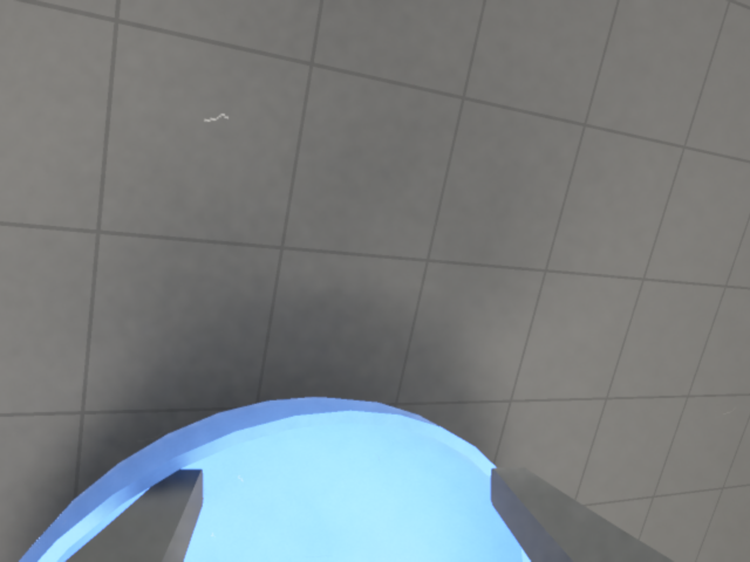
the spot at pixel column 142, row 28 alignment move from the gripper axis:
left 4.6 cm, up 10.2 cm
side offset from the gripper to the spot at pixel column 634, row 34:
right 9.3 cm
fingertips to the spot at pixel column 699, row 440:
20.9 cm
